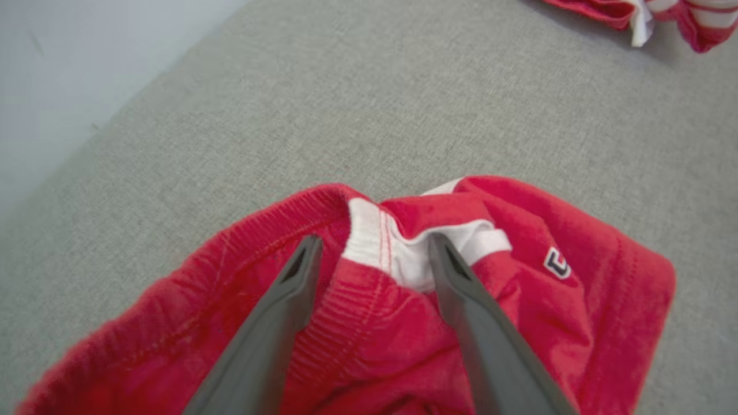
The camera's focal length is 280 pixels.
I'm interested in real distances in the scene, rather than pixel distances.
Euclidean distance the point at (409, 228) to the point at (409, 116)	83 mm
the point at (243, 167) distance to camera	154 mm
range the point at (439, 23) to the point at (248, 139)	152 mm
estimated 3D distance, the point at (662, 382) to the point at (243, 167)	212 mm
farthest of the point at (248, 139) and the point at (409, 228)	The point at (248, 139)
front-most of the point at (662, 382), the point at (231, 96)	The point at (662, 382)
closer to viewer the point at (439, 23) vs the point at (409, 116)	The point at (409, 116)
